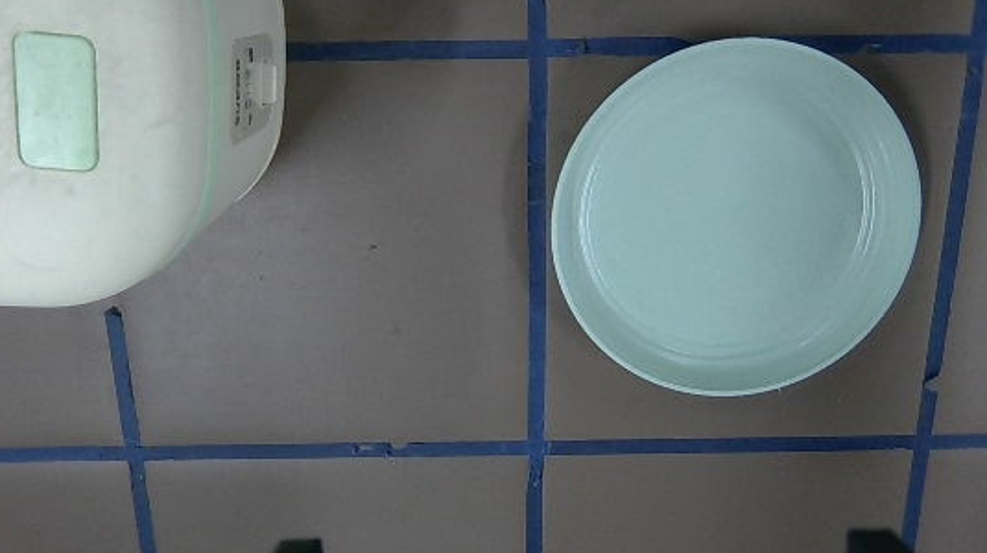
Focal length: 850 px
Q: Can I get the width of the pale green button at (52, 63)? In centimetres, please. Return JSON.
A: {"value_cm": 2.6}
Q: So how far away from us is the pale green button at (52, 63) in this picture? In centimetres, please. Return JSON.
A: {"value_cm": 27.7}
Q: How long would the pale green button at (52, 63) be if I held it up to a ruler? In centimetres, please. Return JSON.
A: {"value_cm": 4.4}
